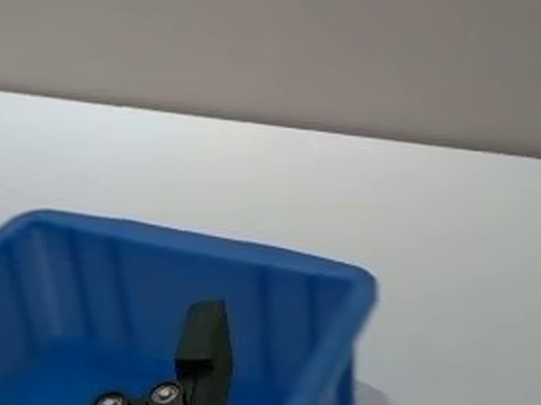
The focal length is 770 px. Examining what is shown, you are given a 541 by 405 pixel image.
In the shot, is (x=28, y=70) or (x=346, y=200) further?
(x=28, y=70)

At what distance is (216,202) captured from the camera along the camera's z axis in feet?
1.71

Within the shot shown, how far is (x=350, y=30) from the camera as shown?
0.56m

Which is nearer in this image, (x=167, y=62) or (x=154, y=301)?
(x=154, y=301)

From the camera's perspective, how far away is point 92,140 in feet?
2.02

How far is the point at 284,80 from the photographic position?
605mm

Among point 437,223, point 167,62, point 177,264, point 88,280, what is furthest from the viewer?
point 167,62

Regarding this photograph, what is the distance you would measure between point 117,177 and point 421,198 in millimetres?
215

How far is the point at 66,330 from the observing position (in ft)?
1.32

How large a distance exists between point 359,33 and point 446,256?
0.647 ft

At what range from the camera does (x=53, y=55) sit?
0.68 m

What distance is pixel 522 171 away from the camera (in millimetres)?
529

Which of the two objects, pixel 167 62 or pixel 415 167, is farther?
pixel 167 62

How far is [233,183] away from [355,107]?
0.394ft

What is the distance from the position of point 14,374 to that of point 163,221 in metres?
0.15

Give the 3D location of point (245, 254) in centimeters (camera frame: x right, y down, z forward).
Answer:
(-1.0, 2.2, 34.1)

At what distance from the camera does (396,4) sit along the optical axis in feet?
1.76

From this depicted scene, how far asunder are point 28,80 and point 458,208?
1.360 ft

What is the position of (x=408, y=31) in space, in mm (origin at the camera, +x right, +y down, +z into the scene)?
(101, -125, 543)

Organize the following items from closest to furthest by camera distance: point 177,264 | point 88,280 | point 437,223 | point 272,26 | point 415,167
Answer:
point 177,264
point 88,280
point 437,223
point 415,167
point 272,26

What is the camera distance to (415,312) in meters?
0.41

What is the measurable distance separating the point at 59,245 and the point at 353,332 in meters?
0.16

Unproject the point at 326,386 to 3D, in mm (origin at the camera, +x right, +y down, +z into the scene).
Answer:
(20, 63, 273)
